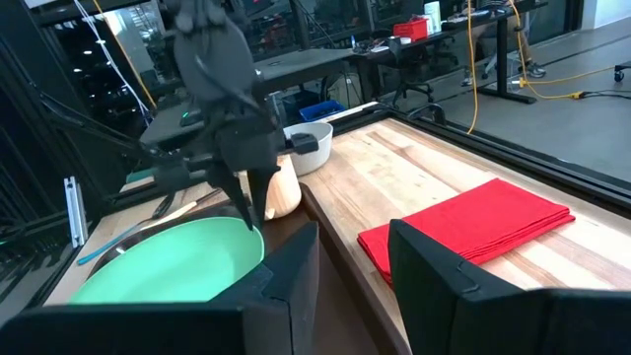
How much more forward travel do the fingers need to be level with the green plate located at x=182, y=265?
It's 292 mm.
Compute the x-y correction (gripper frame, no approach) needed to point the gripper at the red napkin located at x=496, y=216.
Move 200 mm right and 122 mm down.
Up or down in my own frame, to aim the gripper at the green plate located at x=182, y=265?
You'd move down.
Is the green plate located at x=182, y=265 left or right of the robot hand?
Easy: left.
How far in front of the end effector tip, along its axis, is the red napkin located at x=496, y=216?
Still 248 mm.
